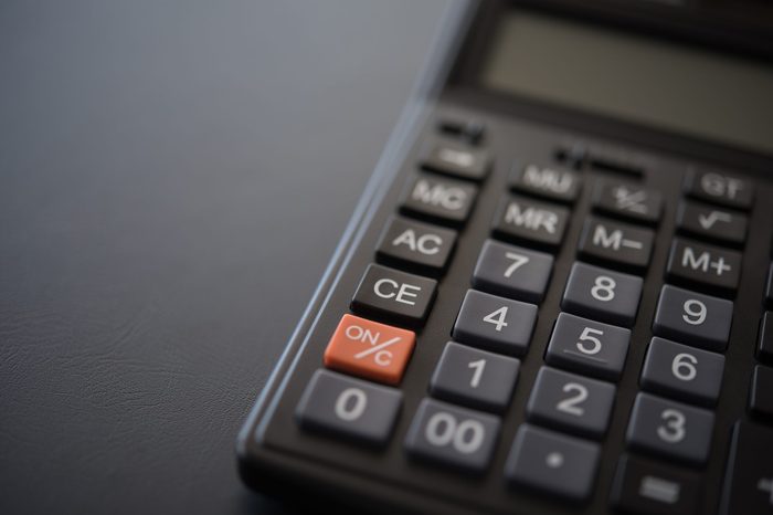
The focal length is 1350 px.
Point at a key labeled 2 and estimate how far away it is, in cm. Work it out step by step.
Position in the image: (571, 402)
Endpoints: (531, 392), (611, 412)
Span in the image = sqrt((611 - 531)^2 + (412 - 392)^2) = 82 px
Physical span ≈ 1.3 cm
Distance from the camera = focal length * physical span / span in the image = 1350 * 1.3 / 82 = 21.4 cm
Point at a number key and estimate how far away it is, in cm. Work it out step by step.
Position in the image: (349, 408)
Endpoints: (300, 398), (396, 417)
Span in the image = sqrt((396 - 300)^2 + (417 - 398)^2) = 98 px
Physical span ≈ 1.5 cm
Distance from the camera = focal length * physical span / span in the image = 1350 * 1.5 / 98 = 20.7 cm
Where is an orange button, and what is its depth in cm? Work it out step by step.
Position in the image: (370, 349)
Endpoints: (328, 344), (410, 355)
Span in the image = sqrt((410 - 328)^2 + (355 - 344)^2) = 83 px
Physical span ≈ 1.3 cm
Distance from the camera = focal length * physical span / span in the image = 1350 * 1.3 / 83 = 21.1 cm
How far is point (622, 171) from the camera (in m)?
0.257
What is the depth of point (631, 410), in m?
0.213
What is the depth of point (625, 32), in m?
0.284
